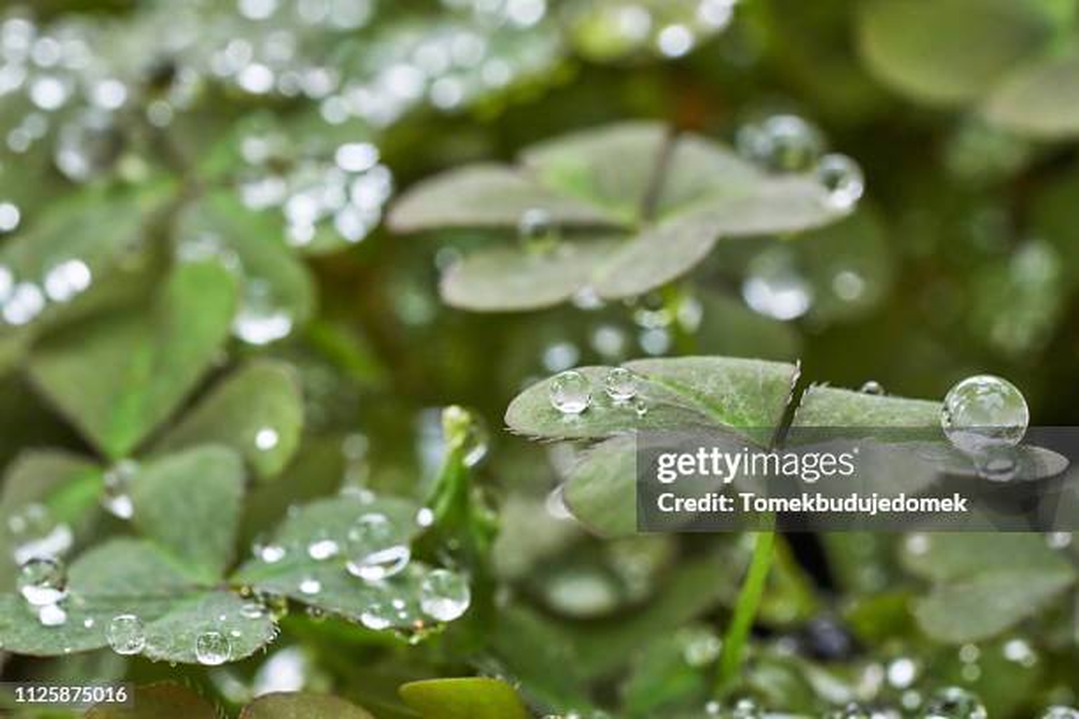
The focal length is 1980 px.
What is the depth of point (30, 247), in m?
0.082
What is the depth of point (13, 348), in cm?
8.1
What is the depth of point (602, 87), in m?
0.101
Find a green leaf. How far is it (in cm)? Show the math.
Location: (617, 196)
Endpoints: (395, 228), (822, 189)
Apparent span = sqrt((822 - 395)^2 + (228 - 189)^2) = 429 px
True span ≈ 1.7 cm
Distance from the camera = focal length * true span / apparent span = 1980 * 1.7 / 429 = 7.8 cm
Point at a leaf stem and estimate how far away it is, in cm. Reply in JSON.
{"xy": [744, 610], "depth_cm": 6.5}
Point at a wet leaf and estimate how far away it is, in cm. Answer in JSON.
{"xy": [138, 358], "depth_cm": 8.1}
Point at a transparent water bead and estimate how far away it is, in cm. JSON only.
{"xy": [984, 415], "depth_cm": 5.9}
